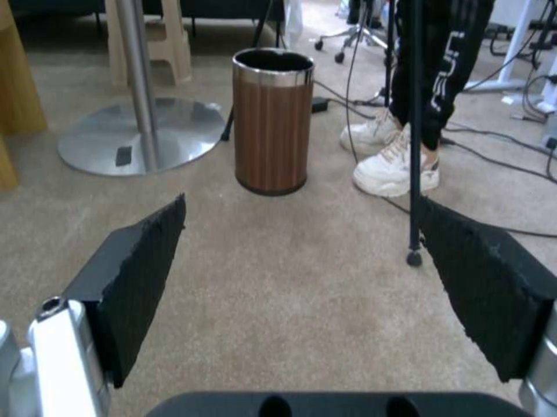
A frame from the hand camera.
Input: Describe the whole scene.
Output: Two dark gripper fingers reach in from the sides over a beige floor. A brown cylindrical bin with a shiny rim stands near a round metal base with a pole, and a person in black pants and white sneakers stands to the right. Dark cables run across the floor, with stands and other furniture in the background.
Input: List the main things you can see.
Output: Bin, metal pole base, sneakers, black pants, cables, stool, black pole, gripper fingers
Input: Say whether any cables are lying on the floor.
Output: Yes, several dark cables.
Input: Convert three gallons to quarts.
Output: Three gallons is 12 quarts.
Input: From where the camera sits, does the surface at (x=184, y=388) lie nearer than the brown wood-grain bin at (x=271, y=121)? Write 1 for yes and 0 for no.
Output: 1
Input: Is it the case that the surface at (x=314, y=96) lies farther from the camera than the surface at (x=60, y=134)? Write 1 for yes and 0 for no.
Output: 1
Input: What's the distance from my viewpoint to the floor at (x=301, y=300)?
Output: about 56.5 cm
